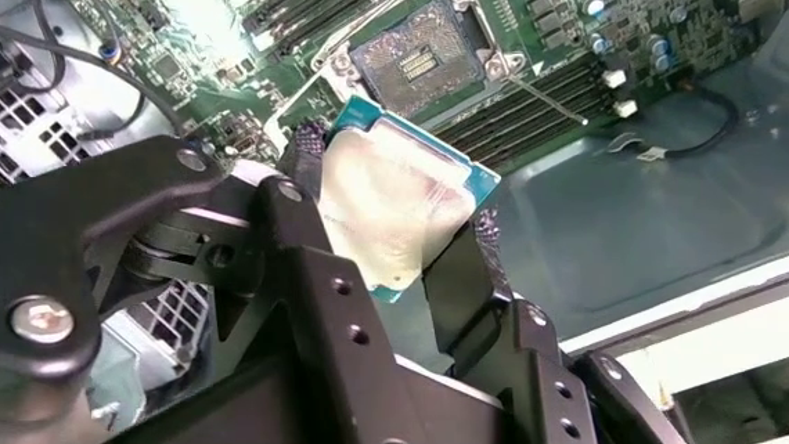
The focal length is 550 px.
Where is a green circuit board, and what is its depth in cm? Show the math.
Position in the image: (464, 18)
Endpoints: (123, 41), (756, 41)
Apparent size = 756 - 123 = 633 px
True size: about 34.3 cm
Depth = focal length * true size / apparent size = 550 * 34.3 / 633 = 29.8 cm
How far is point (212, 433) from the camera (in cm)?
6.2
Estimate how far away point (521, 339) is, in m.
0.109
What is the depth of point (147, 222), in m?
0.091
